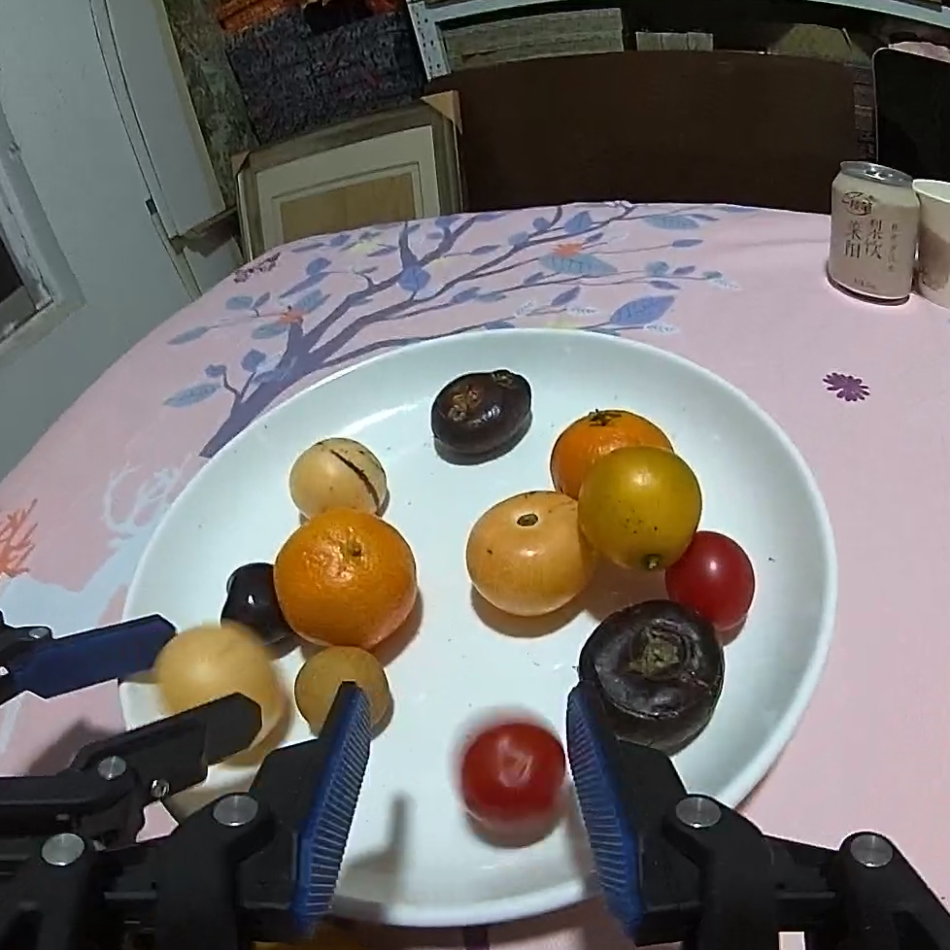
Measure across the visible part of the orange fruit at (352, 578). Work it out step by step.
Actual span ≈ 4.7 cm
Edges: (274, 578), (416, 578)
Span in the image = 416 - 274 = 142 px
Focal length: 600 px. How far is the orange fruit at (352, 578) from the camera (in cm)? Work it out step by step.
Depth = focal length × actual span / span in the image = 600 × 4.7 / 142 = 19.9 cm
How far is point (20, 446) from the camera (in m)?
1.05
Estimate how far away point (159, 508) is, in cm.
30.7
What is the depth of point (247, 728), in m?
0.15
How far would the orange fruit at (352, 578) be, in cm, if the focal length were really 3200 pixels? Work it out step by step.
Depth = focal length × actual span / span in the image = 3200 × 4.7 / 142 = 105.9 cm
